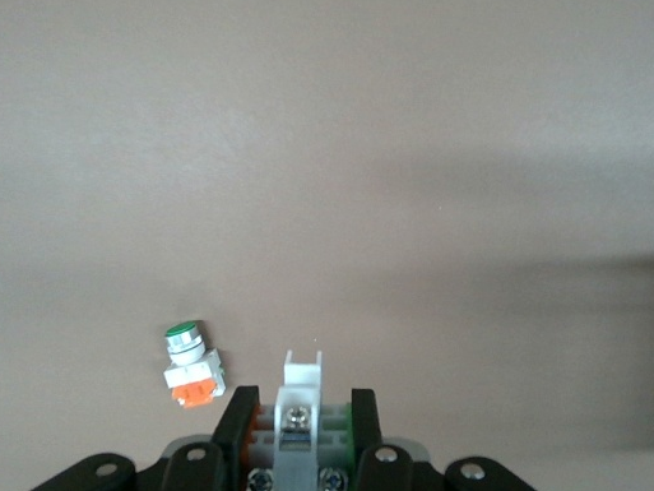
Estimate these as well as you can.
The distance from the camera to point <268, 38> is 370 millimeters.
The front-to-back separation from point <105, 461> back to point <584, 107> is 260 millimeters.
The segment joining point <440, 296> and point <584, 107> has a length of 182 millimeters.
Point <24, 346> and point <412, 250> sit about 336 millimeters from each other.
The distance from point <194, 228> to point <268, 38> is 157 millimeters.
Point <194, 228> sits 398 millimeters from the camera.
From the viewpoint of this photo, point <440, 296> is 401 millimeters away.
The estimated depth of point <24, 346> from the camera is 419 millimeters.
